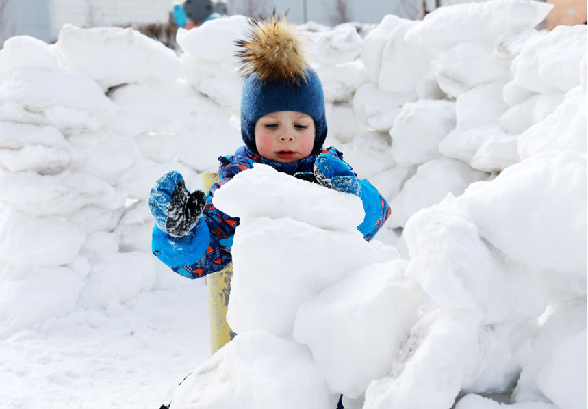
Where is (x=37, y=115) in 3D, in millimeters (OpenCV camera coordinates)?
(-1304, -454, 2420)

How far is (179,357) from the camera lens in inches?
85.0

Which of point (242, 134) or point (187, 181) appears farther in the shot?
point (187, 181)

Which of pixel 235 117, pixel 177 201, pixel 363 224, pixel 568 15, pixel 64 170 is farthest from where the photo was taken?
pixel 568 15

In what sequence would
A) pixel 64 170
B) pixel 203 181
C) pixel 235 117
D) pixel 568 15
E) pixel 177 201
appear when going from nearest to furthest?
1. pixel 177 201
2. pixel 203 181
3. pixel 64 170
4. pixel 235 117
5. pixel 568 15

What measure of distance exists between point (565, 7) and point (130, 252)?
5797 mm

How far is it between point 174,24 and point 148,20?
5103mm

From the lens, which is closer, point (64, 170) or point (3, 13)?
point (64, 170)

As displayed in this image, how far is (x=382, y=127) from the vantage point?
2838 mm

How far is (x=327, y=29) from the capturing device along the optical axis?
1060 centimetres

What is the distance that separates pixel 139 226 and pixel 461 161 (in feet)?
6.02

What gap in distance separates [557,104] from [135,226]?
220 centimetres

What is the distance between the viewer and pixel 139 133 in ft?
9.42

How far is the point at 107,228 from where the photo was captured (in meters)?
2.74

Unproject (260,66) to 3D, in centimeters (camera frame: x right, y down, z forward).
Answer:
(-11, -44, 150)

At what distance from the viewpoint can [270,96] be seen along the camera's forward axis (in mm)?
1503

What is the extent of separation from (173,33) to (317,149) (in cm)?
866

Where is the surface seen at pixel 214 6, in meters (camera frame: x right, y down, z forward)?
(-1.31, -3.26, 7.84)

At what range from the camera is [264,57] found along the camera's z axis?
4.84ft

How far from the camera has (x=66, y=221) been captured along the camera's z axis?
258cm

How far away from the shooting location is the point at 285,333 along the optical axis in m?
0.77

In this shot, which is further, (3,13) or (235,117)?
(3,13)

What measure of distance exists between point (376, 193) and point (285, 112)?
0.39m
